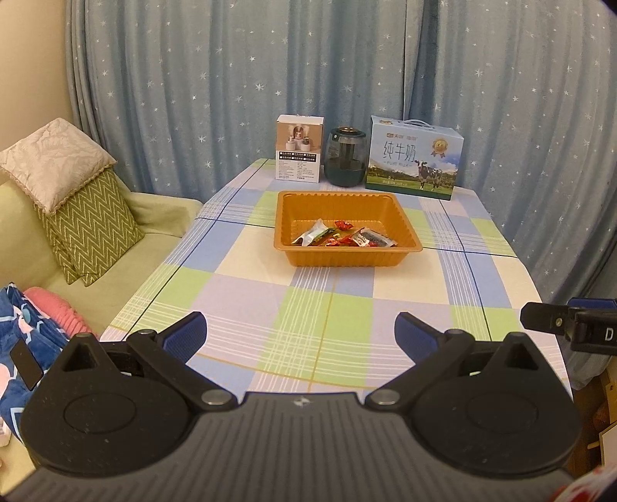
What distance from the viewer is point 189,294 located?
47.8 centimetres

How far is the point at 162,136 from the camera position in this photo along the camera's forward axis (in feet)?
3.667

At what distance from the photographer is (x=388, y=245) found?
568 millimetres

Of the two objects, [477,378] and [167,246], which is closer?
[477,378]

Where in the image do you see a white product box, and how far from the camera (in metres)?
(299, 149), 0.807 metres

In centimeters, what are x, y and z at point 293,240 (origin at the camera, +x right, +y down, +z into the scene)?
(-1.7, -0.8, 61.4)

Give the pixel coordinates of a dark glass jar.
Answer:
[344, 156]

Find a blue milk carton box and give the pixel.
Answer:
[414,158]

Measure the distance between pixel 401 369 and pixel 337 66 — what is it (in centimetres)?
94.3

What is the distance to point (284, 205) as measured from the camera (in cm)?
62.5

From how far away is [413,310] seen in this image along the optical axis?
0.461m

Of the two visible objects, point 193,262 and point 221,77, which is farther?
point 221,77

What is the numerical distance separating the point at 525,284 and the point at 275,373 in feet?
1.836

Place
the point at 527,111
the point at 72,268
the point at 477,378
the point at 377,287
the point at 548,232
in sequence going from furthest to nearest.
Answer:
the point at 548,232
the point at 72,268
the point at 527,111
the point at 377,287
the point at 477,378

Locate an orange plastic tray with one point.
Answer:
[293, 216]

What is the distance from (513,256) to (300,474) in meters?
0.750

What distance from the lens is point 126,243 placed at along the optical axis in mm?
1066

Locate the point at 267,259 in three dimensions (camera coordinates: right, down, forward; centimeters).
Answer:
(-6.7, 3.0, 56.4)

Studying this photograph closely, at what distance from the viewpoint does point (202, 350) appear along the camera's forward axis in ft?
1.272

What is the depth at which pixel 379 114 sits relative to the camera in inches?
32.84

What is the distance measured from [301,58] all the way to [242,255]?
28.34 inches
